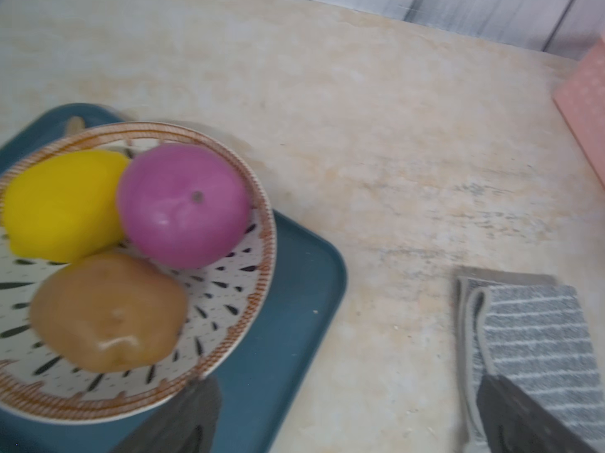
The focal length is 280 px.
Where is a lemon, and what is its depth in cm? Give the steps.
Location: (61, 207)
Edges: (59, 262), (67, 153)
Span in pixels = √((67 − 59)² + (262 − 153)²) = 109 px
True span ≈ 7.2 cm
Distance from the camera = focal length × true span ÷ span in pixels = 280 × 7.2 ÷ 109 = 18.5 cm
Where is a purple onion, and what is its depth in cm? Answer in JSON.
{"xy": [182, 203], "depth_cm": 17.7}
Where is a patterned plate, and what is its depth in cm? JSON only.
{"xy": [213, 289], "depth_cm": 22.3}
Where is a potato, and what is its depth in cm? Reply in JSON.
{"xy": [104, 310], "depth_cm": 16.5}
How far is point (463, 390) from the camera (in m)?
0.241
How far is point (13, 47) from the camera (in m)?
0.278
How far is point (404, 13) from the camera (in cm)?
42.1
